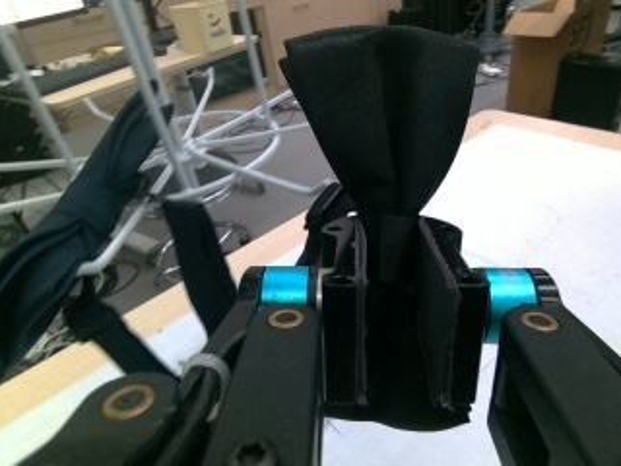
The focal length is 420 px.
pixel of the folded black cloth:
(383, 117)
point (587, 32) distance from point (524, 24):
14 in
